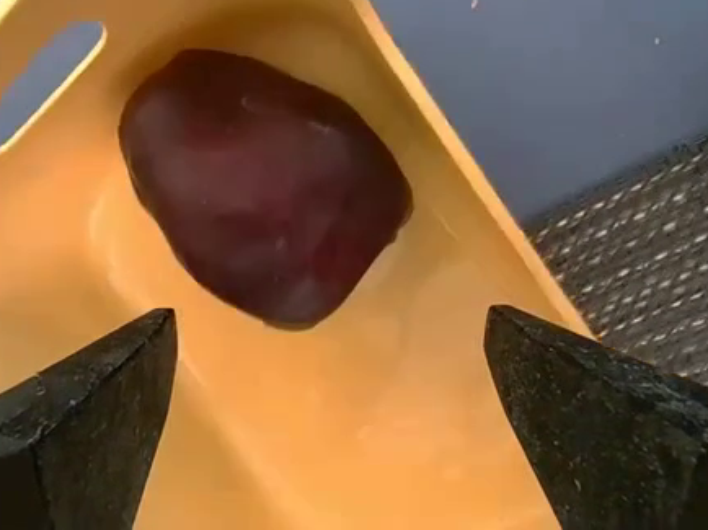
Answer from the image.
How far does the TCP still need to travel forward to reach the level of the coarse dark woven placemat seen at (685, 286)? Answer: 1.4 in or so.
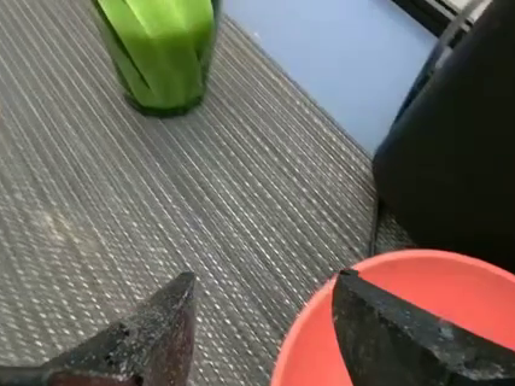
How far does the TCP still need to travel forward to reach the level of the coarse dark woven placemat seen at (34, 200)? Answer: 5.6 in or so.
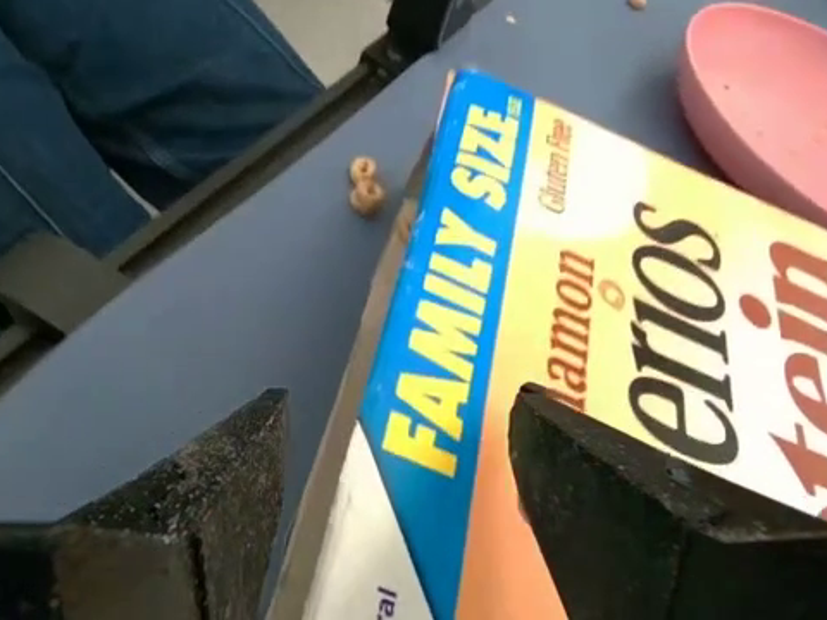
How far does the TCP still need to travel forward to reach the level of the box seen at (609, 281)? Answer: 1.6 in or so.
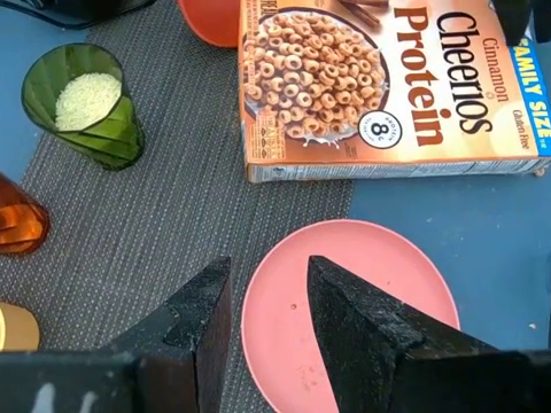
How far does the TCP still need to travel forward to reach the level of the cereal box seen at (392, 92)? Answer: 11.4 in or so.
